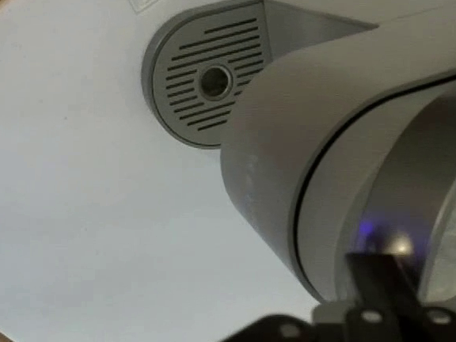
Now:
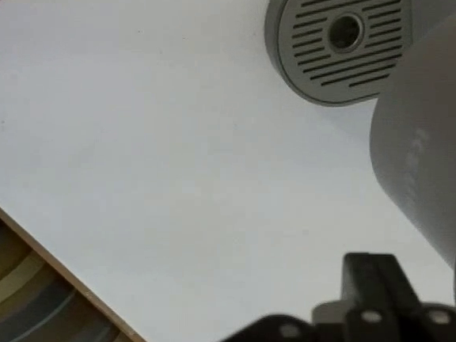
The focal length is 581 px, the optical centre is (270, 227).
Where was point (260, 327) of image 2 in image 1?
on the gripper
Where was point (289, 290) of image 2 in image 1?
[215, 321]
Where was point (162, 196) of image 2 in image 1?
[80, 248]
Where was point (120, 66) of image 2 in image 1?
[25, 134]
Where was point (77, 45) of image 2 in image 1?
out of view
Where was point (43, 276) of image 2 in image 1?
out of view
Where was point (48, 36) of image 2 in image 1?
out of view
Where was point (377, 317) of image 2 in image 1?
on the gripper
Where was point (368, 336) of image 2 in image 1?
on the gripper
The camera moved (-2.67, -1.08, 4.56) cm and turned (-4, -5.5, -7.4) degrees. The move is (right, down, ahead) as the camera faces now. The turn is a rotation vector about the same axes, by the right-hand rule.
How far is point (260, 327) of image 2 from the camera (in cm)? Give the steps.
Match in image 1: it moves with the camera, so can't triangulate
Depth ≈ 12.1 cm
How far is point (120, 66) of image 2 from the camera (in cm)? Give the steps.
Match in image 1: (25, 134)
Lens distortion: small
Corrected for the turn = (25, 134) rotated by (4, 5.5, 7.4) degrees = (101, 69)
Parallax in x = 101 - 120 = -19 px
Pixels from centre = 101 - 270 = -169 px
Depth = (focal length × move right - pixels from centre × move ahead) / parallax = (581 × (-2.67) - (-169) × 4.56) / (-19) = (-1551.27 - (-770.64)) / (-19) = -780.63 / (-19) = 41.1 cm
